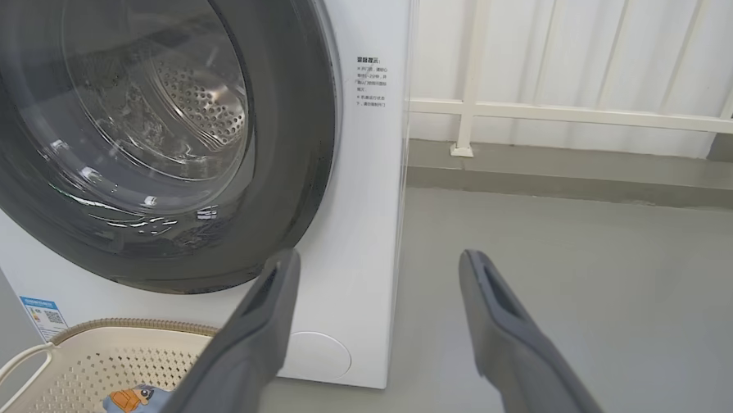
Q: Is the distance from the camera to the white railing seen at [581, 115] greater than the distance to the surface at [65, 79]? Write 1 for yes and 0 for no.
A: 1
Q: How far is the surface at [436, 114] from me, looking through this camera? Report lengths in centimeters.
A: approximately 127.9 cm
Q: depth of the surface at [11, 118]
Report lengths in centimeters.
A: approximately 44.4 cm
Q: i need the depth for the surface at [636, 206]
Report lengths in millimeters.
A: approximately 1128 mm
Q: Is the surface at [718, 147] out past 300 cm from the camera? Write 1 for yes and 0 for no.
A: 0
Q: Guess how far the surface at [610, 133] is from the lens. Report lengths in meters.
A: approximately 1.296 m
